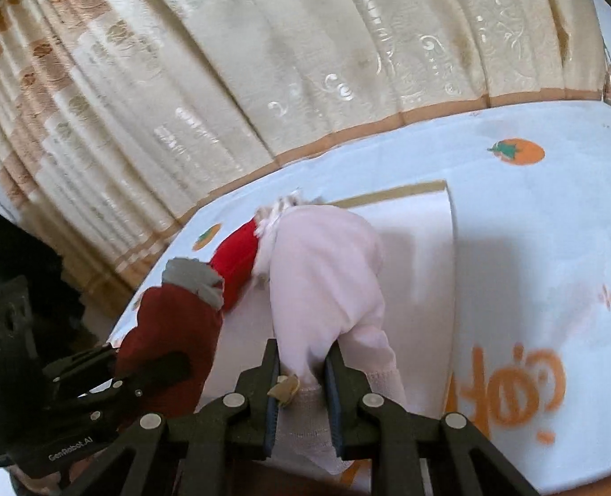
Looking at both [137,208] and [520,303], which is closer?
[520,303]

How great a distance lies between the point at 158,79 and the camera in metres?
0.513

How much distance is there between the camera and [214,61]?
478 millimetres

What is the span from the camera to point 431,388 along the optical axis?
0.150 meters

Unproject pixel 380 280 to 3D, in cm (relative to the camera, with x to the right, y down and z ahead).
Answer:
(6.9, 3.0, 24.6)

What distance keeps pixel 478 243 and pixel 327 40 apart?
0.453m

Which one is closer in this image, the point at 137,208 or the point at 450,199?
the point at 450,199

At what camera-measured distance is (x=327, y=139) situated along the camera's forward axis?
0.587m

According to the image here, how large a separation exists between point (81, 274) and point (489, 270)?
181.7 centimetres

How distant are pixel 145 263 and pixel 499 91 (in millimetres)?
1368

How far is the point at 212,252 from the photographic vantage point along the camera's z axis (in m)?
0.510

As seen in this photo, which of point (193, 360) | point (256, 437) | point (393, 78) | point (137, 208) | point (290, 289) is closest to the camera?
point (256, 437)

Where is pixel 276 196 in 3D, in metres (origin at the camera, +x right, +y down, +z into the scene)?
(-0.060, -0.106, 0.554)

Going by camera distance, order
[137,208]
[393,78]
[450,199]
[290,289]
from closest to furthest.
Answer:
[290,289] → [450,199] → [393,78] → [137,208]

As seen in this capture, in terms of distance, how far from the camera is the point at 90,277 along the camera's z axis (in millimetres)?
1268

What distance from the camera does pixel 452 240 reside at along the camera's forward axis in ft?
0.763

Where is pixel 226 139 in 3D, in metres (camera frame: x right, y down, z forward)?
(-0.197, -0.276, 0.635)

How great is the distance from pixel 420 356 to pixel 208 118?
66.0 centimetres

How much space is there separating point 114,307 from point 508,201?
1.834 m

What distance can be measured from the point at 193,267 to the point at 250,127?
544 millimetres

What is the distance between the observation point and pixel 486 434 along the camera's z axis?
4.21 inches

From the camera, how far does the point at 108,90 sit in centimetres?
52.3
